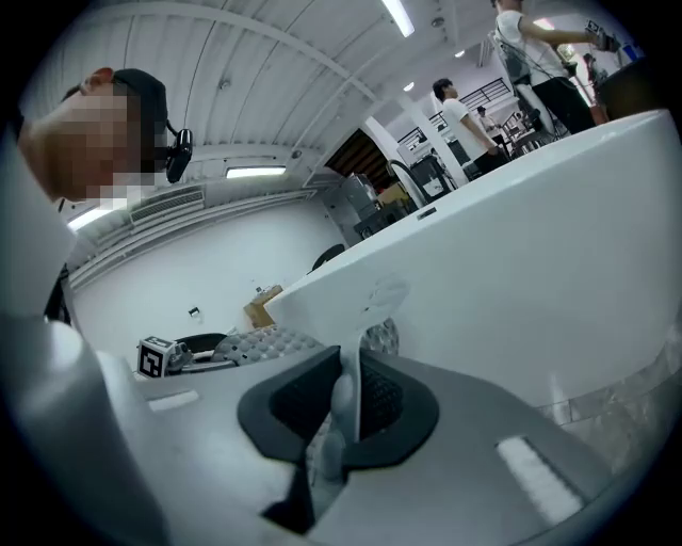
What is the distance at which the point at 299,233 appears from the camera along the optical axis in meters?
3.961

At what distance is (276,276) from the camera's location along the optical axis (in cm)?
330.6

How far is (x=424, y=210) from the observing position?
2.370ft

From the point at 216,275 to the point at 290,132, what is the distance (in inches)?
113.05

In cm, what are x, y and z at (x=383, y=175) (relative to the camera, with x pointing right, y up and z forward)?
(106.1, 255.0, 390.5)

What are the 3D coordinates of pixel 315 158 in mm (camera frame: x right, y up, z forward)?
(-609, 2461, 3102)

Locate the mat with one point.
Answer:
(352,353)

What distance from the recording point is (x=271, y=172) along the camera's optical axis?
245.9cm

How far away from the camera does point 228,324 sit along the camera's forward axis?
245.1cm

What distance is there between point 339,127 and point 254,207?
247.6 cm

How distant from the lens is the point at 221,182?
7.409ft

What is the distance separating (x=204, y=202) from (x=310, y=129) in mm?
2285

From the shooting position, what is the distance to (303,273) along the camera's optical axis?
3.726m

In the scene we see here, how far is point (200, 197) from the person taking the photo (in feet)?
6.490

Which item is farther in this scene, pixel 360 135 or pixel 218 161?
pixel 360 135

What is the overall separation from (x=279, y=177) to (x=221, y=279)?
2.484m
